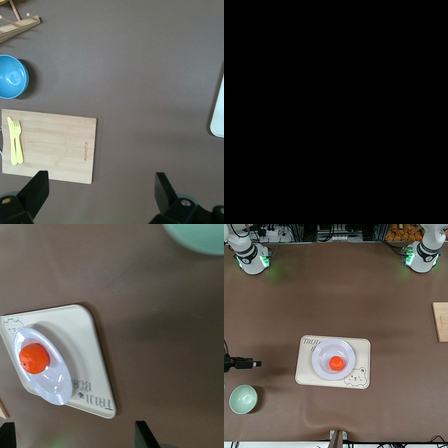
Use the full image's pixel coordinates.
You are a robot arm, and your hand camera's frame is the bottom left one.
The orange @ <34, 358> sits 34.3 cm from the gripper's fingertips.
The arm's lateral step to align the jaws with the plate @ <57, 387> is 7.1 cm left.
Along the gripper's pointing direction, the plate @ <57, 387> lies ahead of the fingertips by 38.0 cm.
